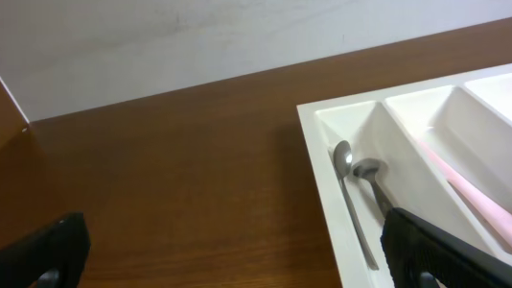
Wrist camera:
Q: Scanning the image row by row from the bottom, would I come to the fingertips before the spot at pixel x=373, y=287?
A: no
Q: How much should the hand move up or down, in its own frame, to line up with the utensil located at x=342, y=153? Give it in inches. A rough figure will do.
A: down 4 inches
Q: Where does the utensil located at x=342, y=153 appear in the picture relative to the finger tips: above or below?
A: above
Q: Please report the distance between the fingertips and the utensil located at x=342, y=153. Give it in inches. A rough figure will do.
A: 10 inches
